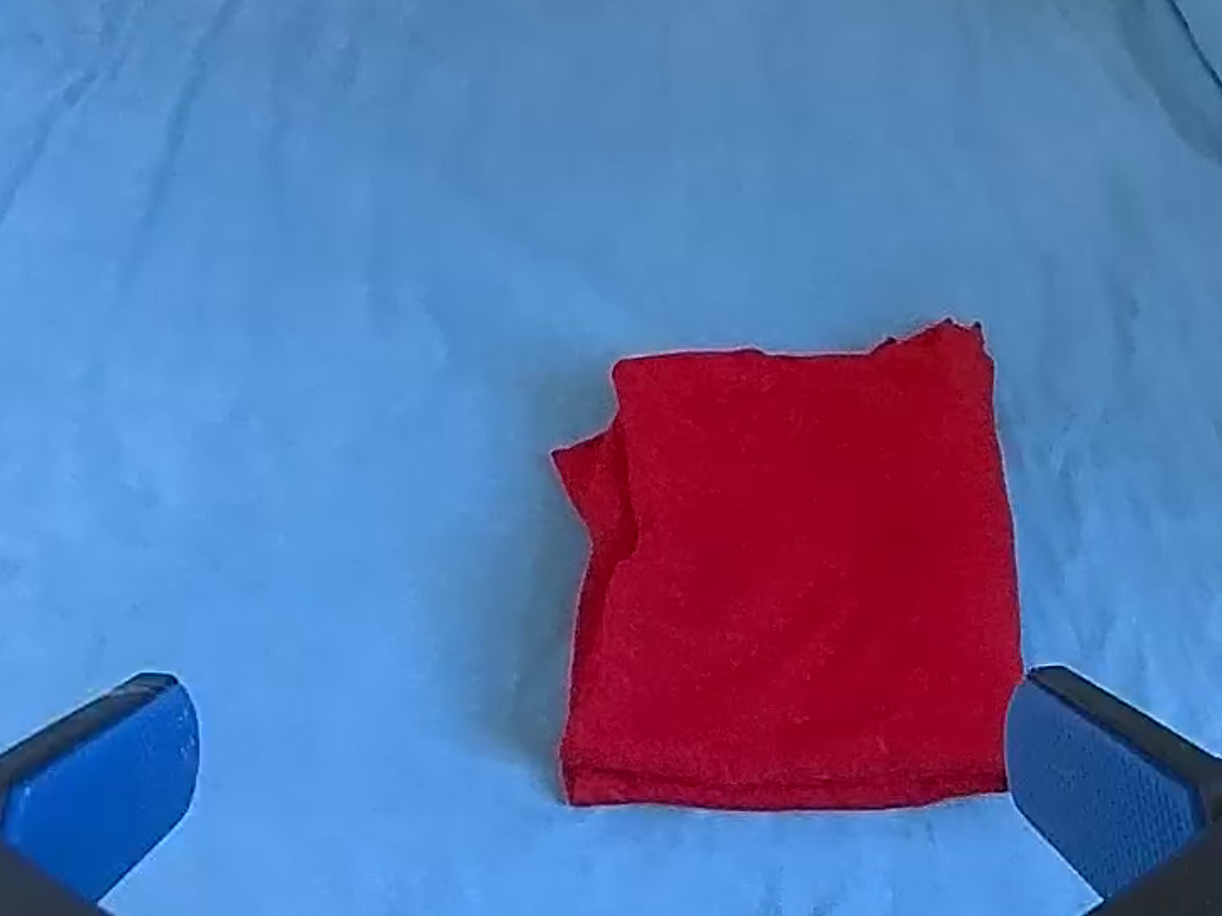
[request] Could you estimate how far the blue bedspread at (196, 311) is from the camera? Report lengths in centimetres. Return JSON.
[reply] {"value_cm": 79.2}
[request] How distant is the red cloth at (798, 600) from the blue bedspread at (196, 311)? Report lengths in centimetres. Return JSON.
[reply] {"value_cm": 43.2}
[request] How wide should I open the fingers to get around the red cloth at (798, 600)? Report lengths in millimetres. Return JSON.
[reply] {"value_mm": 226}
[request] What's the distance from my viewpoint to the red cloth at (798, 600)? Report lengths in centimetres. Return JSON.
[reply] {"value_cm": 63.0}
